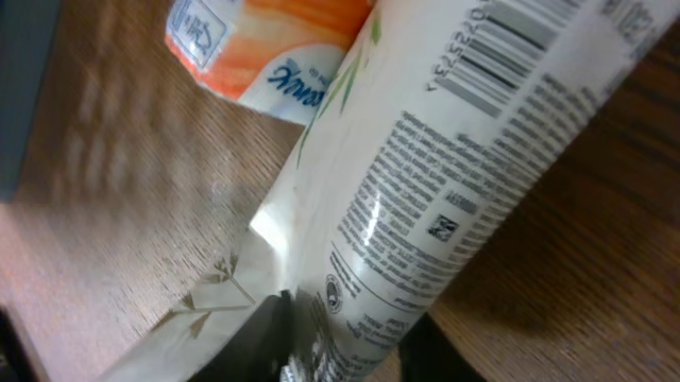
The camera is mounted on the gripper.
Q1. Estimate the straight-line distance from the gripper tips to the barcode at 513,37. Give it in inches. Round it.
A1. 3 inches.

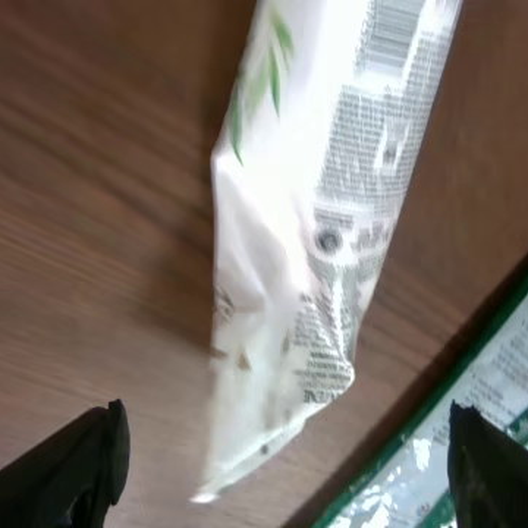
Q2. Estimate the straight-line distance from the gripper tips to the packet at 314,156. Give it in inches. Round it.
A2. 3 inches.

